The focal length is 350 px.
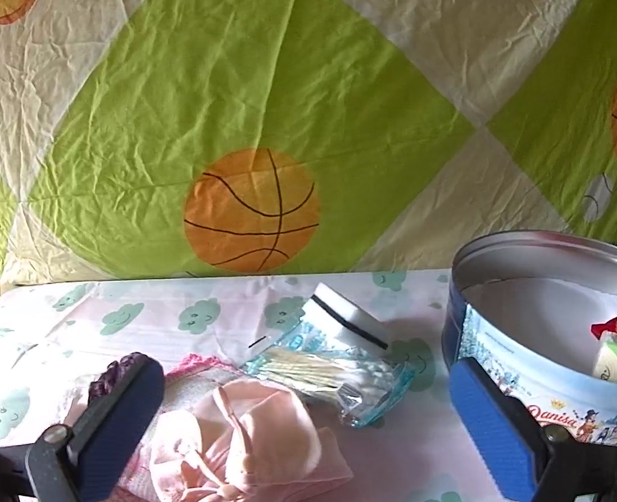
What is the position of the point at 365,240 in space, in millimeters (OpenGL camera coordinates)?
(65, 12, -392)

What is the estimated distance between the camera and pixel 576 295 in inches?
11.88

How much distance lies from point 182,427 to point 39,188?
0.370 meters

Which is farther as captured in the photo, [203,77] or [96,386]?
[203,77]

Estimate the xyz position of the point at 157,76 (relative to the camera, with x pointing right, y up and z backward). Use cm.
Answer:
(-15.0, 17.5, -28.7)

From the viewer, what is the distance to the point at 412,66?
0.947ft

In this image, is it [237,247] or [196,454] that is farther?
[237,247]

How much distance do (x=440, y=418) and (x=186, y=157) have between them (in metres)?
0.319

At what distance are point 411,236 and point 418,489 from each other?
0.947 ft

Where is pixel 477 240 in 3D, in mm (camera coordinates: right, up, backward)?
(166, 11, -309)

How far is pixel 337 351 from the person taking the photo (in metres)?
0.230

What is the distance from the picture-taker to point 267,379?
234mm

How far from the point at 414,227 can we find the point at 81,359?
38.4 centimetres

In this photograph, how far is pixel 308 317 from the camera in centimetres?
26.9

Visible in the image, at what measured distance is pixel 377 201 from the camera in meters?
0.362

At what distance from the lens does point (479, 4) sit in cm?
25.8

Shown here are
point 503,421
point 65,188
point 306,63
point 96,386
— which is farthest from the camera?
point 65,188

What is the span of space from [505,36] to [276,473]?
1.394ft

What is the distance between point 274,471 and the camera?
13.2 cm

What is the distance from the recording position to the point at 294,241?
0.382 meters

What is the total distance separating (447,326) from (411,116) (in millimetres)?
202

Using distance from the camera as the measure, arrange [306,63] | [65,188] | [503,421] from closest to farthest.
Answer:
[503,421] < [306,63] < [65,188]

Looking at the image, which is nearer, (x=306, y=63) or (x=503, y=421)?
(x=503, y=421)
